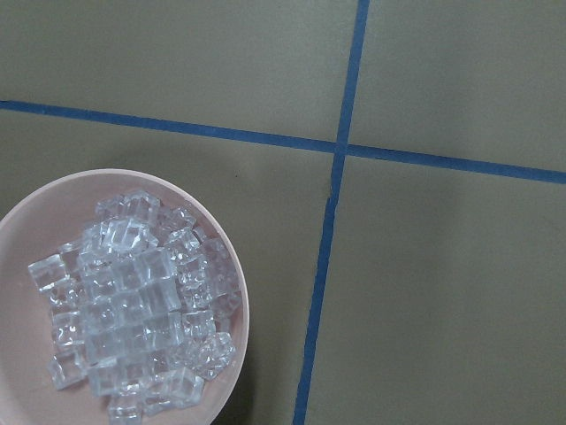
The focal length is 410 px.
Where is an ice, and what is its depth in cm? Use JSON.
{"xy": [48, 270], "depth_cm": 33.1}
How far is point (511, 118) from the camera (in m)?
0.36
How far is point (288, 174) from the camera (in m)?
0.37
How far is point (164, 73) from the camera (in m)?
0.39
